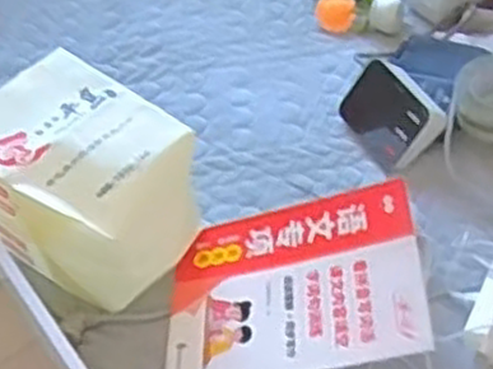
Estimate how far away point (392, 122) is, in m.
1.123
